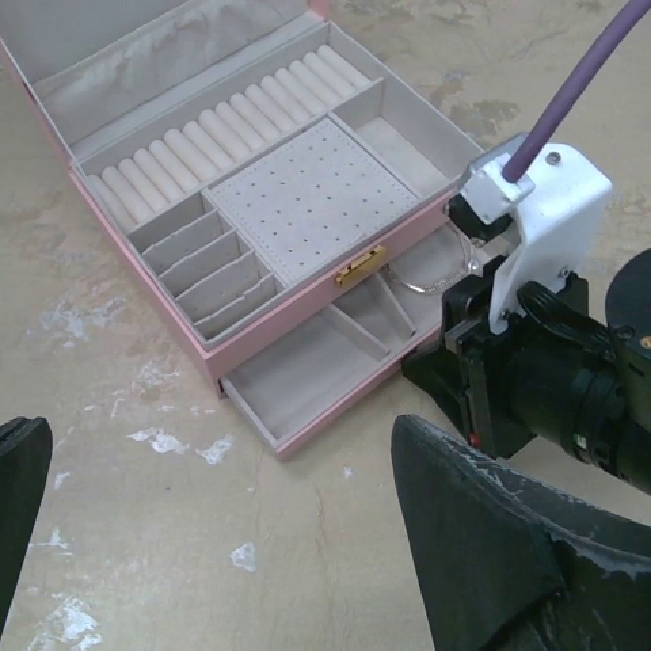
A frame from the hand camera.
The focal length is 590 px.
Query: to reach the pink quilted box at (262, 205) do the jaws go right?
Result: yes
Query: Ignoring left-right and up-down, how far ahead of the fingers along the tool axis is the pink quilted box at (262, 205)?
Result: 23.5 centimetres
